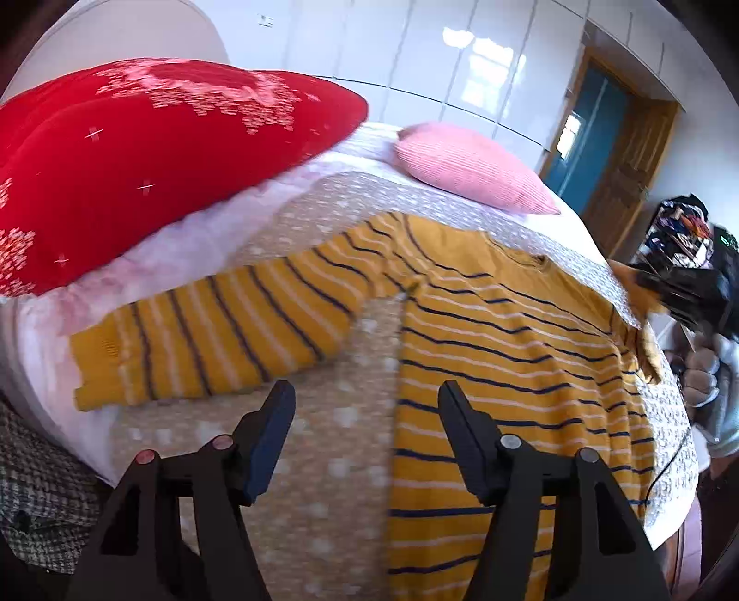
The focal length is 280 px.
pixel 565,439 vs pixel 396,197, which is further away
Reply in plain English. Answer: Depth comparison of pixel 565,439 and pixel 396,197: the farther is pixel 396,197.
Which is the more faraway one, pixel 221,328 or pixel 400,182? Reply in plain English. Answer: Of pixel 221,328 and pixel 400,182, the more distant from the viewpoint is pixel 400,182.
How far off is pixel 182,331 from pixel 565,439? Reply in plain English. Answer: distance from pixel 565,439 to pixel 182,331 is roughly 34.1 centimetres
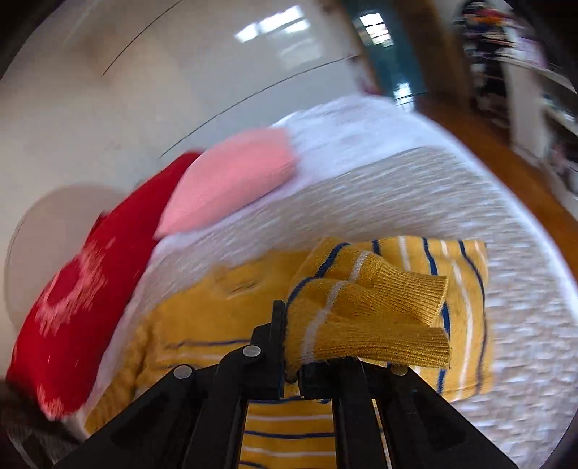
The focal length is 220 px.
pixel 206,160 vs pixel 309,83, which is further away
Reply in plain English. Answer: Depth comparison of pixel 206,160 and pixel 309,83: the farther is pixel 309,83.
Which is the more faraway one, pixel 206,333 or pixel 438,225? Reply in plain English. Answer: Of pixel 206,333 and pixel 438,225, the more distant from the viewpoint is pixel 206,333.
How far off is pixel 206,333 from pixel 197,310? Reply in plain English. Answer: distance from pixel 197,310 to pixel 206,333 is roughly 5.8 centimetres
